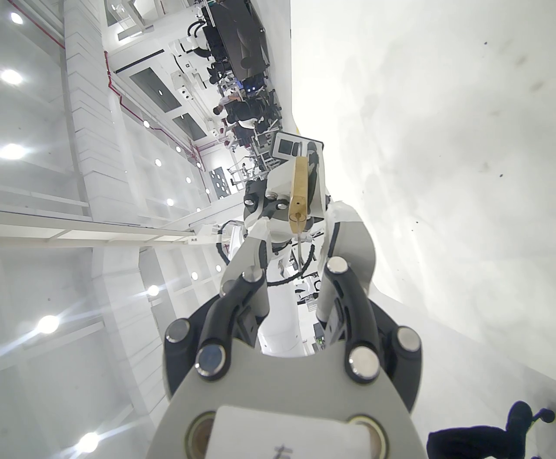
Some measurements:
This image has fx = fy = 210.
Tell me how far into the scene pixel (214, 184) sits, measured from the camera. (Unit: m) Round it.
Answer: Close to 6.63m.
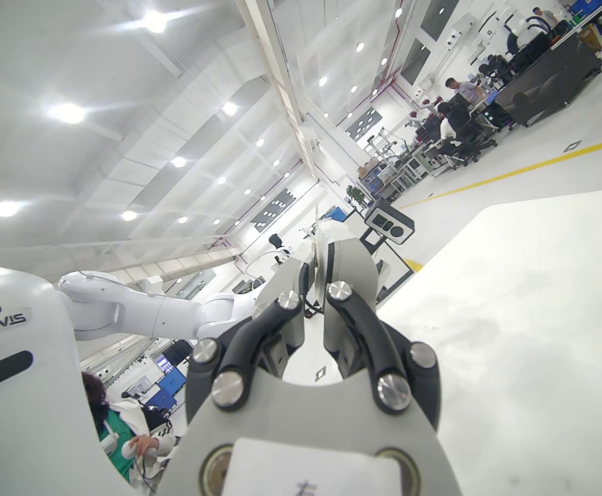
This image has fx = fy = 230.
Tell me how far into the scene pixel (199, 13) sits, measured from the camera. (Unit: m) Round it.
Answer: Close to 2.14m.
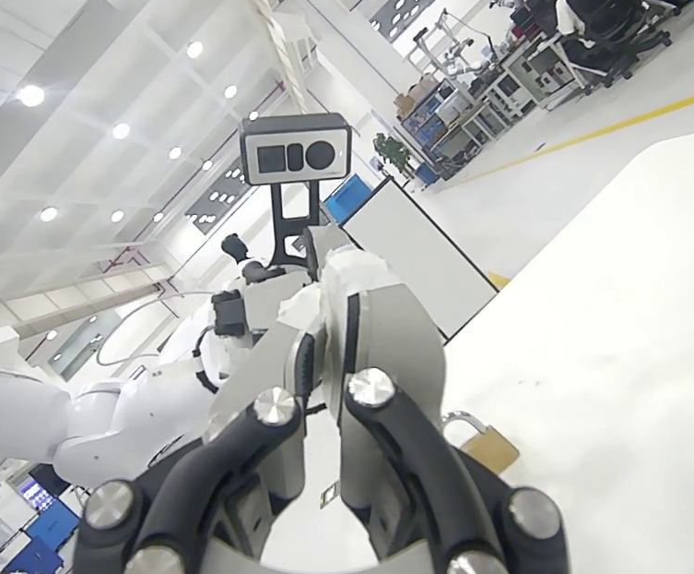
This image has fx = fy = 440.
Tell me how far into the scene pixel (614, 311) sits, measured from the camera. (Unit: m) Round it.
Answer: Close to 0.41m.
